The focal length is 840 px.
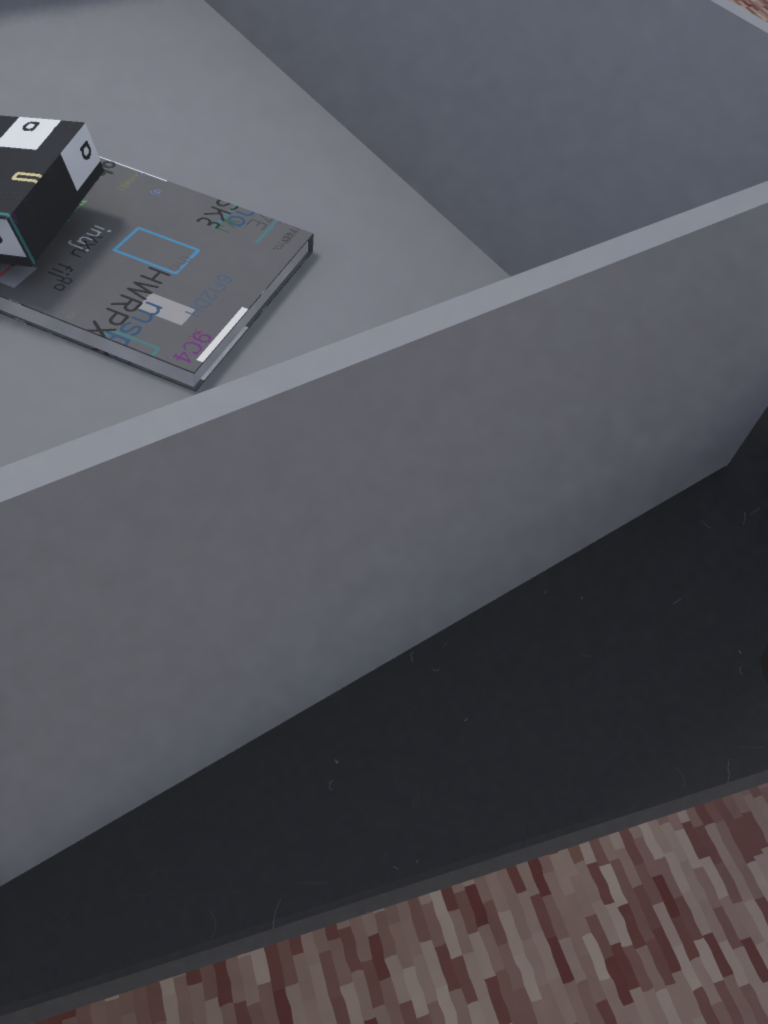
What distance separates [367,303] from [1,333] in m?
0.182

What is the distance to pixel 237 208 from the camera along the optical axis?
1.521 feet

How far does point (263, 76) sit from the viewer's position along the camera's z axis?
0.579 meters

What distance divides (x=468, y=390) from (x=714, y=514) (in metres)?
0.223

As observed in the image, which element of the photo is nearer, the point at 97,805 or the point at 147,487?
the point at 147,487

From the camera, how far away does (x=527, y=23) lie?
0.393 metres

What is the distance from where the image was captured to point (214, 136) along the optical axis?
527 millimetres

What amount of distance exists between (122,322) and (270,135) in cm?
20.9

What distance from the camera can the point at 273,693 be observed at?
0.280 meters

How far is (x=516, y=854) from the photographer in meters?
0.295

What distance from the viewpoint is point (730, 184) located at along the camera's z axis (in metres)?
0.341

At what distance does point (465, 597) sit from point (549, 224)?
0.218m

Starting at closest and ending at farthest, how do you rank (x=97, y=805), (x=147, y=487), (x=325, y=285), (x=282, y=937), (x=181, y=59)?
1. (x=147, y=487)
2. (x=97, y=805)
3. (x=282, y=937)
4. (x=325, y=285)
5. (x=181, y=59)

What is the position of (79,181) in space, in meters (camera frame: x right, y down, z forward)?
(-0.150, -0.162, 0.414)

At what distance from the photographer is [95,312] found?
401mm

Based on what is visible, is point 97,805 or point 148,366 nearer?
point 97,805

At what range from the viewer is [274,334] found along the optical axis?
1.392 ft

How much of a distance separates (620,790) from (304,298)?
285 millimetres

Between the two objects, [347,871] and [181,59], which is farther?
[181,59]

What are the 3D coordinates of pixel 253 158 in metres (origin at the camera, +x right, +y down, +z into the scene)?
(-0.080, -0.217, 0.517)

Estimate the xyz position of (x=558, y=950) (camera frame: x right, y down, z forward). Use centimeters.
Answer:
(22.3, 56.2, 107.8)

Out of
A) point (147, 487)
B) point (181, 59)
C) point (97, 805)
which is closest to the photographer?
point (147, 487)

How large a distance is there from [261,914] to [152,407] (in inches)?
8.75
